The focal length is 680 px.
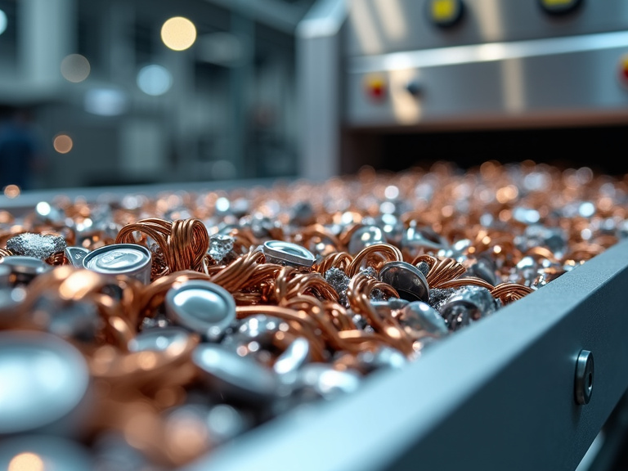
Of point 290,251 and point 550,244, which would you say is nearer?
point 290,251

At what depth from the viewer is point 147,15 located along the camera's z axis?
9670mm

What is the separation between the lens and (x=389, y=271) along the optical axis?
664mm

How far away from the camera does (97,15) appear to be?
390 inches

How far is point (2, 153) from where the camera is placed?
185 inches

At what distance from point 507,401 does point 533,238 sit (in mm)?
686

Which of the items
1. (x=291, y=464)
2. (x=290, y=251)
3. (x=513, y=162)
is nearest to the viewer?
(x=291, y=464)

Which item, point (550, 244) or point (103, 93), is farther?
point (103, 93)

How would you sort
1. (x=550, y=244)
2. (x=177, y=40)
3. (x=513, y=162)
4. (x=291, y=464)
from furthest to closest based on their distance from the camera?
(x=177, y=40)
(x=513, y=162)
(x=550, y=244)
(x=291, y=464)

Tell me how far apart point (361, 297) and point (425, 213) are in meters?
0.77

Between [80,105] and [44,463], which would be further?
[80,105]

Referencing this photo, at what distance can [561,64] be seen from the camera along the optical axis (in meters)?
2.29

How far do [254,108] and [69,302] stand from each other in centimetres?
1146

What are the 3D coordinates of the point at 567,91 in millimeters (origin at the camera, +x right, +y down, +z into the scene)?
(840, -477, 2289)

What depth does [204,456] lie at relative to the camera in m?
0.29

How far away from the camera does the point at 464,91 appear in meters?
2.44

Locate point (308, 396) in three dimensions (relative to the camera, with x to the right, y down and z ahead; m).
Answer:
(0.00, 0.08, 0.36)

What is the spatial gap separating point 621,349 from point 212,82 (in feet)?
50.4

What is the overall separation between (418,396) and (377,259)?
0.47 m

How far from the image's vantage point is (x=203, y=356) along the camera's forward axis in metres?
0.36

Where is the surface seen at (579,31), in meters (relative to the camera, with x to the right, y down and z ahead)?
(0.87, -0.67, 2.27)

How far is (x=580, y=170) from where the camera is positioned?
237 cm

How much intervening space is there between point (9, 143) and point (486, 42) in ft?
11.7
